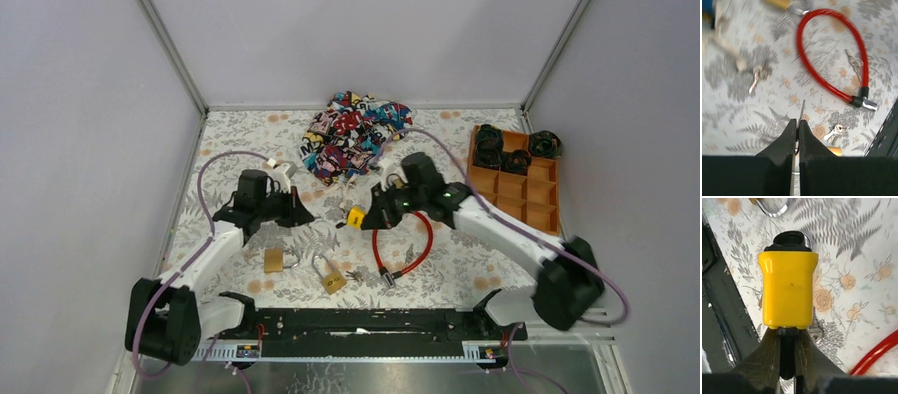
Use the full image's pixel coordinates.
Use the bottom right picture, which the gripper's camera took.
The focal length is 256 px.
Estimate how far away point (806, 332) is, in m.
0.125
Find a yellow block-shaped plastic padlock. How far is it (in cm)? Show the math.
Location: (789, 288)
Opposite edges: (788, 251), (788, 327)
Span in pixels = 327 - 251 = 76 px
True span: about 3.3 cm
Distance from the camera = focal length * true span / span in pixels = 256 * 3.3 / 76 = 11.1 cm
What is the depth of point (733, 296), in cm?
40.2
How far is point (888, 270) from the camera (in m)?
0.275
